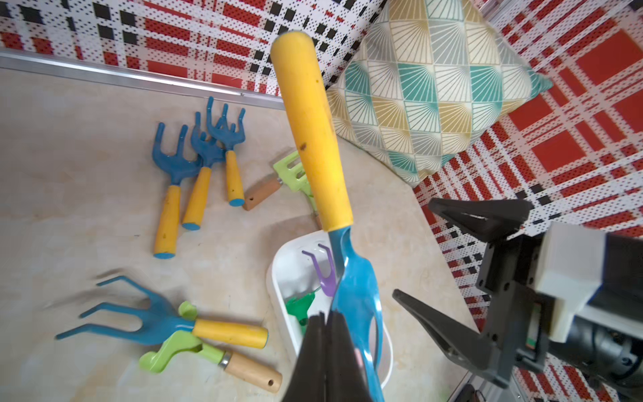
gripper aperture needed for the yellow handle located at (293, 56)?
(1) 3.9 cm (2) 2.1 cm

2

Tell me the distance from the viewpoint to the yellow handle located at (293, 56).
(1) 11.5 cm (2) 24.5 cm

1

